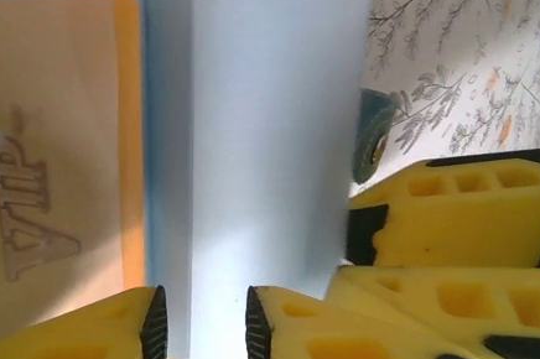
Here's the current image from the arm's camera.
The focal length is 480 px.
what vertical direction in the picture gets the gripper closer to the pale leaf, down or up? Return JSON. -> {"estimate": "up"}
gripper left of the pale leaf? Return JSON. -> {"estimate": true}
